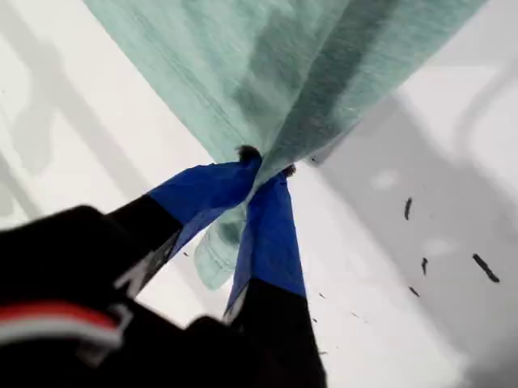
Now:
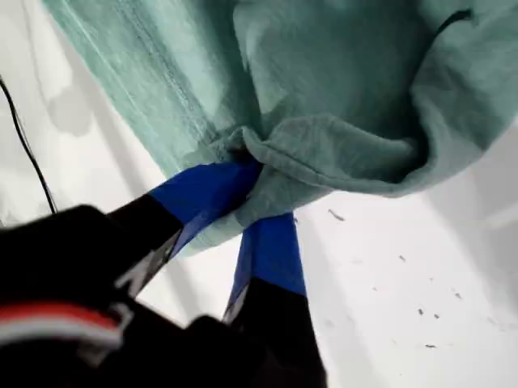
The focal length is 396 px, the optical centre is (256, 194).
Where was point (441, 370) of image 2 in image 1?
[340, 371]
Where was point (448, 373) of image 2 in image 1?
[346, 372]
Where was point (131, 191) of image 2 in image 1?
hidden
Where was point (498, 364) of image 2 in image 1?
[378, 354]
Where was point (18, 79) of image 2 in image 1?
out of view
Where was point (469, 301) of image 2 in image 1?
[330, 296]
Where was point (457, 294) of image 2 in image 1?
[320, 291]
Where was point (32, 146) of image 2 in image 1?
out of view
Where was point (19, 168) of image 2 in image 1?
out of view
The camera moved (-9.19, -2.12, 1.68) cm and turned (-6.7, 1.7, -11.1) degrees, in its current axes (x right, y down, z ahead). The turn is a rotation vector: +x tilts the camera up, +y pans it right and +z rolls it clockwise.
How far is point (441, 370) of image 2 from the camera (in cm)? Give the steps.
Same point in image 1: (340, 371)
Lens distortion: small
Without the rotation = (340, 371) rotated by (6.7, -1.7, 11.1) degrees = (295, 328)
Shift in x = 295 − 441 = -146 px
Pixels from centre = 295 − 256 = 39 px
Depth = (focal length × move right − pixels from centre × move ahead) / shift = (396 × (-9.19) − 39 × 1.68) / (-146) = (-3639.24 − 65.52) / (-146) = -3704.76 / (-146) = 25.4 cm
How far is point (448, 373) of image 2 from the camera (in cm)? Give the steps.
Same point in image 1: (346, 372)
Lens distortion: small
Without the rotation = (346, 372) rotated by (6.7, -1.7, 11.1) degrees = (300, 330)
Shift in x = 300 − 448 = -148 px
Pixels from centre = 300 − 256 = 44 px
Depth = (focal length × move right − pixels from centre × move ahead) / shift = (396 × (-9.19) − 44 × 1.68) / (-148) = (-3639.24 − 73.92) / (-148) = -3713.16 / (-148) = 25.1 cm
